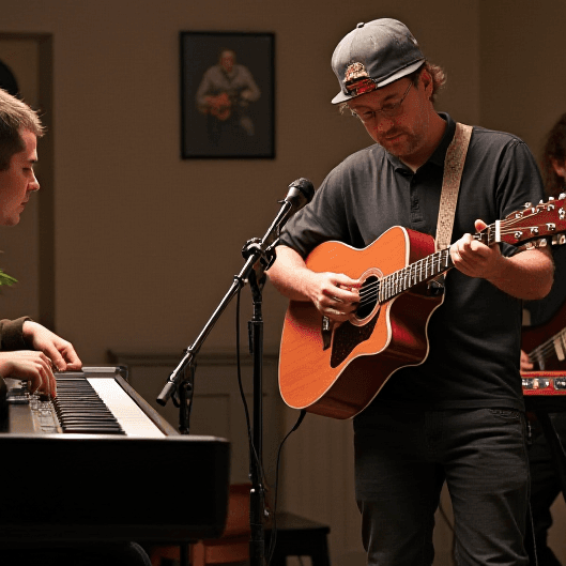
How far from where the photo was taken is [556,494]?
166 inches

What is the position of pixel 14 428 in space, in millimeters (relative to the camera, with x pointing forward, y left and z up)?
(2081, 397, -216)

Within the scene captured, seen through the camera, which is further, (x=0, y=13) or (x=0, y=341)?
(x=0, y=13)

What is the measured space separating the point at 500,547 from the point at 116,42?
10.8ft

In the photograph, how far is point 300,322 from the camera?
10.4ft

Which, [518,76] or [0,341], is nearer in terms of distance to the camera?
[0,341]

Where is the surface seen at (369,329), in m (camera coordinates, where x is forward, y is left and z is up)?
(2.88, -0.18, -0.10)

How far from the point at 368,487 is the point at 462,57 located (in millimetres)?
3139

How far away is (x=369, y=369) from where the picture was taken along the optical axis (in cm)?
285

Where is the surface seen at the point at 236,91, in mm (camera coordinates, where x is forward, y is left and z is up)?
(5555, 182, 764)

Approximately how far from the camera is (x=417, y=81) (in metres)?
2.92

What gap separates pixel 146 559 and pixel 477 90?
3.49 metres

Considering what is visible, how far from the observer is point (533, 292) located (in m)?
2.72

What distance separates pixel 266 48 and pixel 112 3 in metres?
0.62

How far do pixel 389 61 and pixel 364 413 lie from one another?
0.75 m

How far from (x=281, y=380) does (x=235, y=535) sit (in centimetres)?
122

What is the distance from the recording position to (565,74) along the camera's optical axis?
5.08 meters

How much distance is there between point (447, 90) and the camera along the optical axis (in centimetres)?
569

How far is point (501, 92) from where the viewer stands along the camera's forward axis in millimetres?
5552

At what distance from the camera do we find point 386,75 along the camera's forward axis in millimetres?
2849

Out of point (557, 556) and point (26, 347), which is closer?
point (26, 347)
